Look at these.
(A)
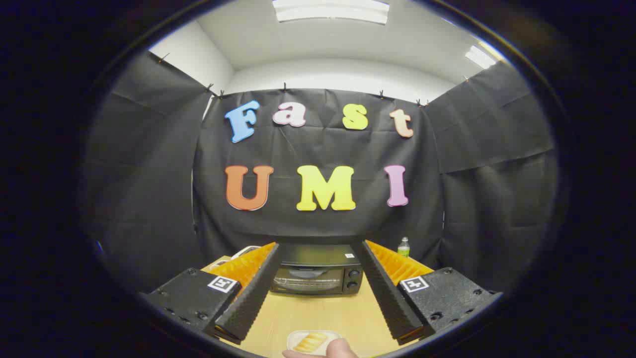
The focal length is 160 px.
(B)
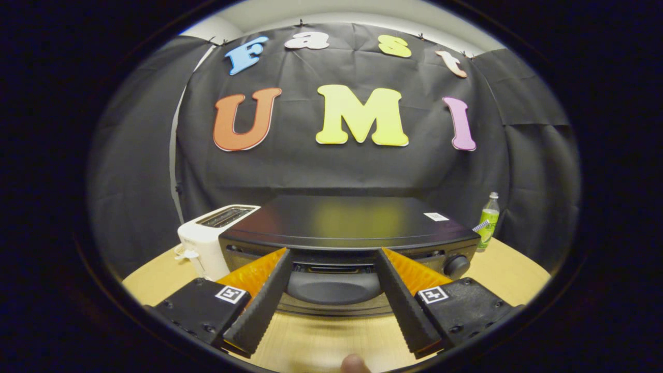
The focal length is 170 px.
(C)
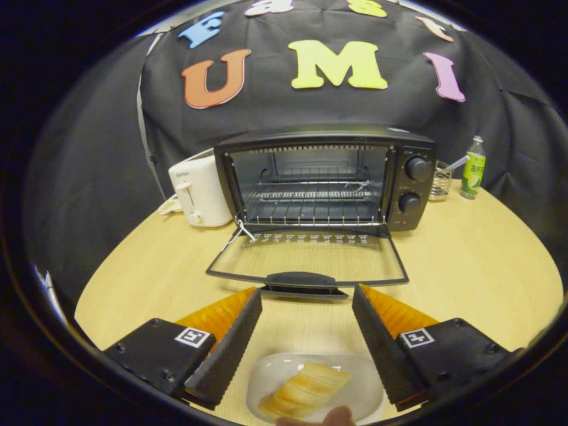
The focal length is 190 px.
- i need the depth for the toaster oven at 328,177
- It's about 0.430 m away.
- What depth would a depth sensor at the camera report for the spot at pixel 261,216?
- Somewhere near 0.339 m.
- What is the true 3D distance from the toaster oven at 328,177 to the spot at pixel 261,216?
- I get 0.197 m.
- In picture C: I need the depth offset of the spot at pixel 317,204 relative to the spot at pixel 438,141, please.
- Around -0.146 m, I think.
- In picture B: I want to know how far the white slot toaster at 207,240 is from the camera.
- Depth: 0.180 m.
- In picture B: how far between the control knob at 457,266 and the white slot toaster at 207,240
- Looks like 0.340 m.
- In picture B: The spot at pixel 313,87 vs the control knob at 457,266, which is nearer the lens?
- The closer one is the control knob at 457,266.
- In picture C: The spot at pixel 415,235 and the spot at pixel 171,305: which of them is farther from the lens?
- The spot at pixel 415,235 sits farther back.
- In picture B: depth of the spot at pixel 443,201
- About 0.571 m.
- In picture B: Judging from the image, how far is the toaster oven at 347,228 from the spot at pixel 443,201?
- approx 0.560 m
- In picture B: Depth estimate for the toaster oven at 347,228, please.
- The camera is 0.200 m from the toaster oven at 347,228.
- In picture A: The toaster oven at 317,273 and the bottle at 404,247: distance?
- Best guess: 0.436 m.
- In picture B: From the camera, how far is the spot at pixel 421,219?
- The camera is 0.221 m from the spot at pixel 421,219.
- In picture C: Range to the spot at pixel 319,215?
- About 0.314 m.
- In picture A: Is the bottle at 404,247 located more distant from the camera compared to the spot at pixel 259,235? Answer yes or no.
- No
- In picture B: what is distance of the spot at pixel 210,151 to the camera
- The camera is 0.514 m from the spot at pixel 210,151.
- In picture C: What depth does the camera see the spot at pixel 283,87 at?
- The spot at pixel 283,87 sits about 0.520 m away.
